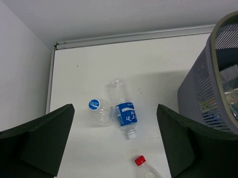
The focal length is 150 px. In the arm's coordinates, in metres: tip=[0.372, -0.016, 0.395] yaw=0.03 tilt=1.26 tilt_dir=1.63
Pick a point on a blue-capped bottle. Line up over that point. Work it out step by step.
Blue-capped bottle: pixel (98, 109)
Going straight down, the gripper lands at: (128, 135)
Offset right in the picture ≈ -0.060 m
Offset up in the picture ≈ 0.045 m
Picture right, in the arm's axes = (cos(yaw), sin(yaw)) = (cos(0.03), sin(0.03)) = (1.000, 0.030)
Picture up, in the arm's axes = (-sin(yaw), cos(yaw)) = (-0.030, 1.000)
Move = offset right × picture right + offset up × picture up = -0.060 × (1.000, 0.030) + 0.045 × (-0.030, 1.000) = (-0.061, 0.043) m
New position = tip + move = (0.372, -0.016) + (-0.061, 0.043) = (0.311, 0.027) m
Length of the move = √((-0.061)² + 0.043²) = 0.075 m
Already lined up (within 0.02 m)? 0.075 ≥ 0.02, so no
